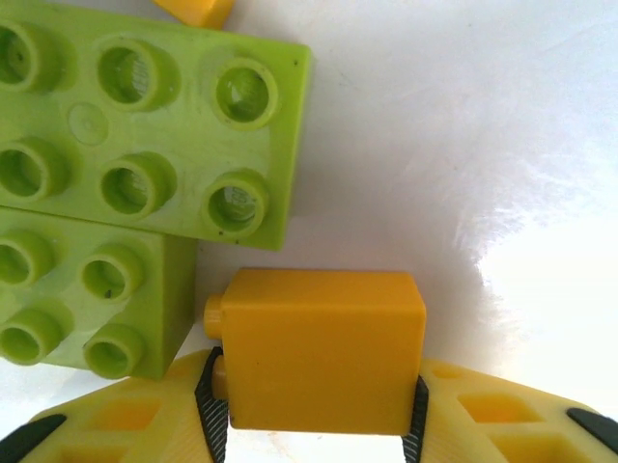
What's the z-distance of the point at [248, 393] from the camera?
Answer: The point at [248, 393] sits about 0.074 metres away.
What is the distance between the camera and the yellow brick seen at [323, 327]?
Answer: Approximately 0.069 metres.
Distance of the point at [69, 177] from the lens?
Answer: 0.059 metres from the camera.
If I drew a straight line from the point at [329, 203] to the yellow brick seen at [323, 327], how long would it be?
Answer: Close to 0.025 metres.
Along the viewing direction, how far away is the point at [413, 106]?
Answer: 0.070 metres or so.
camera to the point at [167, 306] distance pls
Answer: The camera is 0.069 metres from the point at [167, 306].
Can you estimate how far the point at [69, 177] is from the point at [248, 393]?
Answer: About 0.050 metres.
